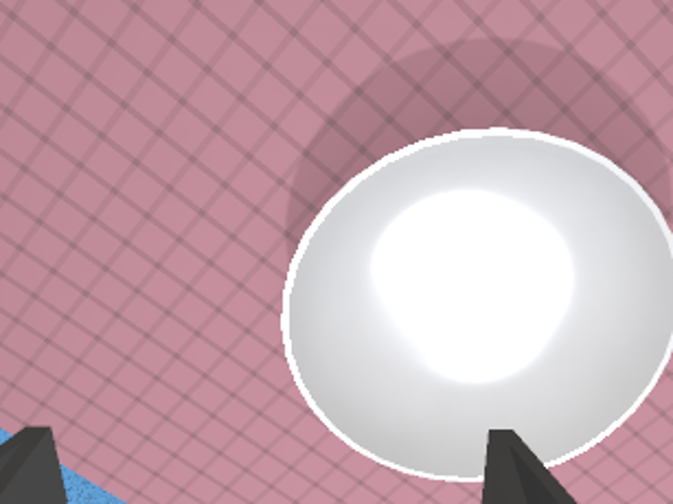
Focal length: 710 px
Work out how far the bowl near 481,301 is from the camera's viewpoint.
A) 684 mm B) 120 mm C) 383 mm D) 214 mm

C

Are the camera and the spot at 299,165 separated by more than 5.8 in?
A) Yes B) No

A

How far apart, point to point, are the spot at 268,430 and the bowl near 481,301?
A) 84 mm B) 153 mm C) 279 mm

B

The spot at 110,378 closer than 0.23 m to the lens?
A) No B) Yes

A

